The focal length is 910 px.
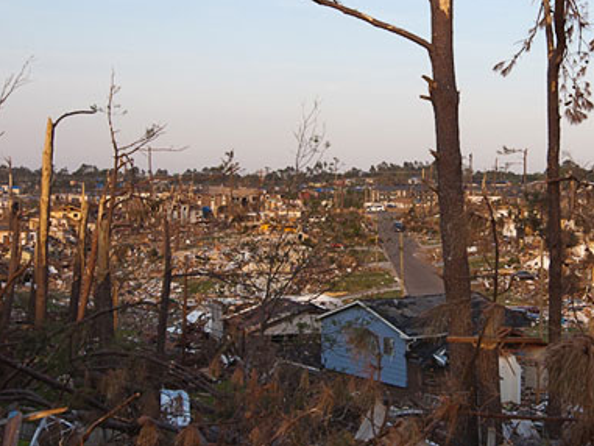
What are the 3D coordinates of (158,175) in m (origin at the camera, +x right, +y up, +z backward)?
(-2.97, 1.05, -20.74)

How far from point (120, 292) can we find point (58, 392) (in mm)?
13377

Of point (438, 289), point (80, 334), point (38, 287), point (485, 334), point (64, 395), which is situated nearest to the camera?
point (485, 334)

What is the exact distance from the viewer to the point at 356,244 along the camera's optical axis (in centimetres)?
2172

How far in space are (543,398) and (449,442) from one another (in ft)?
2.31

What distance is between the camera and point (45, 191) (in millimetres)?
21249

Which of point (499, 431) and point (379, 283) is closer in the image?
point (499, 431)

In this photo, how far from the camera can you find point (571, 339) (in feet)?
15.3

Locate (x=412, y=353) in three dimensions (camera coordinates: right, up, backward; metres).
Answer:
(2.61, -2.94, -20.35)

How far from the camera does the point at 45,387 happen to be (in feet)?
27.3

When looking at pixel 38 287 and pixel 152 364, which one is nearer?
pixel 152 364

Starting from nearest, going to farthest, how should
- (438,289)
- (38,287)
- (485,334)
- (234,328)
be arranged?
1. (485,334)
2. (234,328)
3. (38,287)
4. (438,289)

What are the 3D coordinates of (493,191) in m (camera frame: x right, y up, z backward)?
(3.62, 0.59, -16.42)

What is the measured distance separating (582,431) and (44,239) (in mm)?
16188

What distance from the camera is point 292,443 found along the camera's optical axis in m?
5.68

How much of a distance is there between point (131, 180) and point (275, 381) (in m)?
13.8

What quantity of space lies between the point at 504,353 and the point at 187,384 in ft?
12.7

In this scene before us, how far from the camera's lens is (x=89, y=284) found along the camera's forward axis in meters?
17.1

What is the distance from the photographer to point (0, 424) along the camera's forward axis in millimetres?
4921

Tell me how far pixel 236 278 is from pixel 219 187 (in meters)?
11.7

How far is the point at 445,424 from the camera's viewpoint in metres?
7.14

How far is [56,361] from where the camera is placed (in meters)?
9.05
